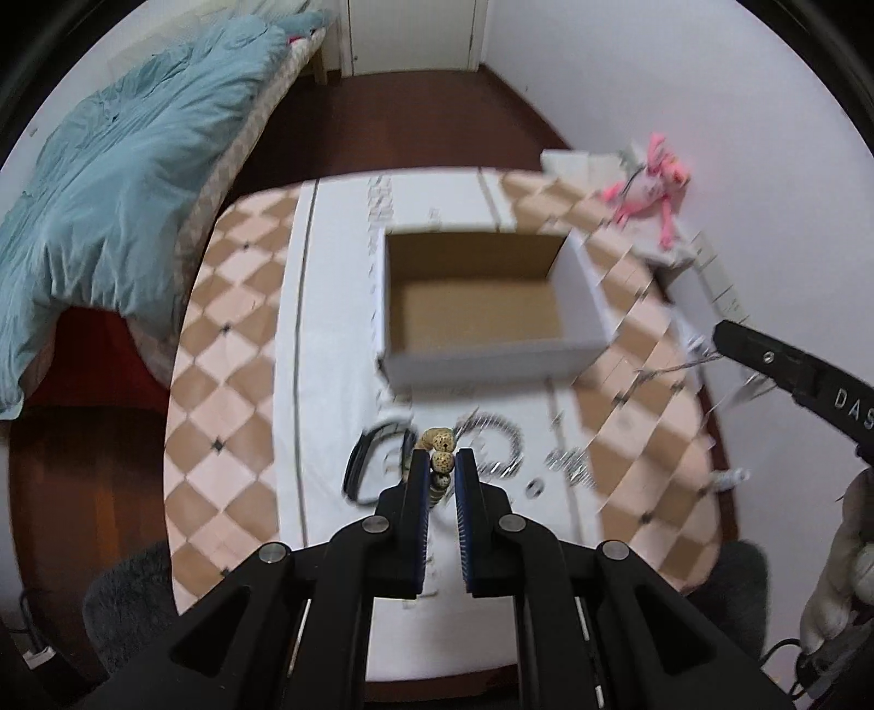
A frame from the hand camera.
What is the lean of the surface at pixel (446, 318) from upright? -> 90°
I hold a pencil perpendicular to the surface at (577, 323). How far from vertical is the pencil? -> 89°
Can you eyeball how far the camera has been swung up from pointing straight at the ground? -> 25°
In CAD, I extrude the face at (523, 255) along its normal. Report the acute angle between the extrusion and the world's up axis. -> 88°
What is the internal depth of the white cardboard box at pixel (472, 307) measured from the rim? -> 6.9 centimeters
